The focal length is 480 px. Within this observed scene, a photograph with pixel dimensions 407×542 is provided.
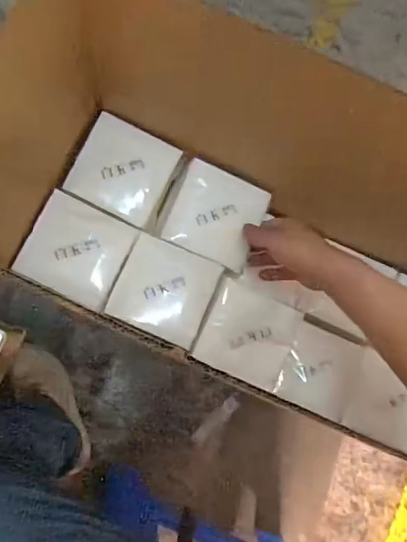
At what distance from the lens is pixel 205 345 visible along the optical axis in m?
0.595

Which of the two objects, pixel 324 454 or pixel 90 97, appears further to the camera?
pixel 324 454

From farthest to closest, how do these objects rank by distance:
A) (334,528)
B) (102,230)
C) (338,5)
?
(338,5) > (334,528) > (102,230)

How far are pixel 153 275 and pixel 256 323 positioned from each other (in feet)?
0.476

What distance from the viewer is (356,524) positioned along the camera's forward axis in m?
1.024

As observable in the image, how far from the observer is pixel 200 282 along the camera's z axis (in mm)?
615

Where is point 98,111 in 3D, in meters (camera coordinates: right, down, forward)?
(-0.136, -0.207, 0.615)

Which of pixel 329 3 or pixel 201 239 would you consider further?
pixel 329 3

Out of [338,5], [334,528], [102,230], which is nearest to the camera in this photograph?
[102,230]

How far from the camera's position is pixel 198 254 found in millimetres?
619

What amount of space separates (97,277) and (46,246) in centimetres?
7.2

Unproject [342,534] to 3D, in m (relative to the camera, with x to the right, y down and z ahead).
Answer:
(0.292, 0.556, 1.017)

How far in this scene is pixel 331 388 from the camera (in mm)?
674

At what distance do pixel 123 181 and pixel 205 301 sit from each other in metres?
0.186

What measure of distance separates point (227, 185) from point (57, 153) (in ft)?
0.724

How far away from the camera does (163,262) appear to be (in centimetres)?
61.4

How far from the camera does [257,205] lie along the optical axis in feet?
2.082

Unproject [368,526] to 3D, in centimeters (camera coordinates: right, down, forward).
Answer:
(34.8, 54.0, 102.3)

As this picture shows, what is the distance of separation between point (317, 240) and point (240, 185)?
0.509 ft

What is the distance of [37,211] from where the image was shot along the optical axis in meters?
0.589

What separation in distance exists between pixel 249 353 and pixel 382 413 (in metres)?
0.210

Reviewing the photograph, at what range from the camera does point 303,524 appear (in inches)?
39.72

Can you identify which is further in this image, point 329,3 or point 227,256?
point 329,3
